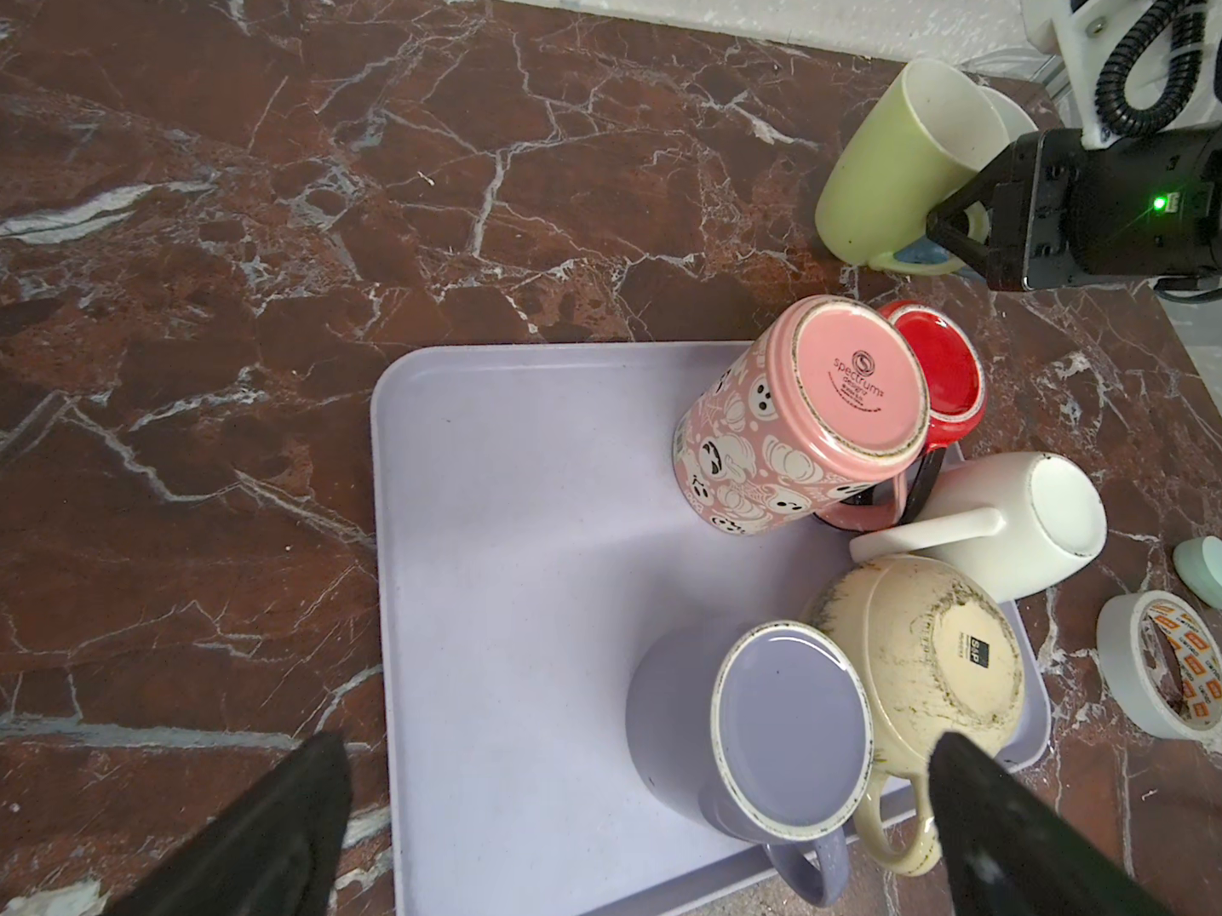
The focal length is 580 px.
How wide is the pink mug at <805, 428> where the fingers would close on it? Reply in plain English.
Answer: Looks like 3.1 in.
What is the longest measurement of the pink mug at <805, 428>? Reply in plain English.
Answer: It measures roughly 5.4 in.
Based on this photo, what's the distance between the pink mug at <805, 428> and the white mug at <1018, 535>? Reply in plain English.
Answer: Roughly 5.5 in in a straight line.
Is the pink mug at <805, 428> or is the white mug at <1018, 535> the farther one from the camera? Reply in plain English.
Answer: The white mug is the more distant one.
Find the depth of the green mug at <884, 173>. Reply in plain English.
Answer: That's 13.9 in.
